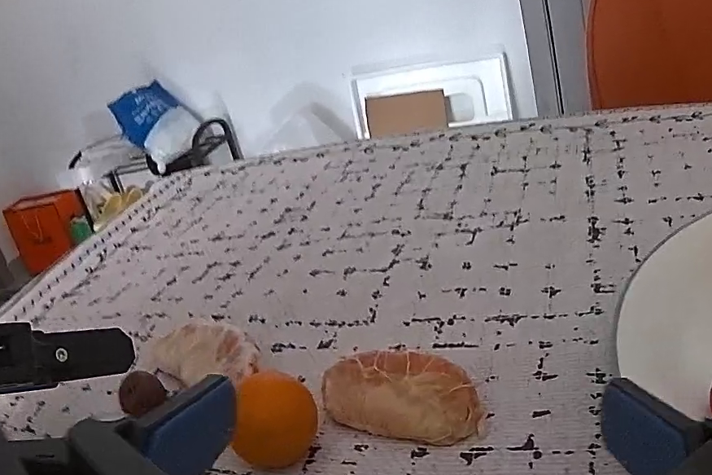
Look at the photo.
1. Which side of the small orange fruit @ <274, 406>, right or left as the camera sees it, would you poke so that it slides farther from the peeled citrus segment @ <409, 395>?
Right.
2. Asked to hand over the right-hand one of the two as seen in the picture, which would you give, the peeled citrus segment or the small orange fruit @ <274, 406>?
The peeled citrus segment.
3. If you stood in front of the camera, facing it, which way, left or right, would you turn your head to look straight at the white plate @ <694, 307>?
Left.
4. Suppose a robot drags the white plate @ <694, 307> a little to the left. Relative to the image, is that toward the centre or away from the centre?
Toward the centre.
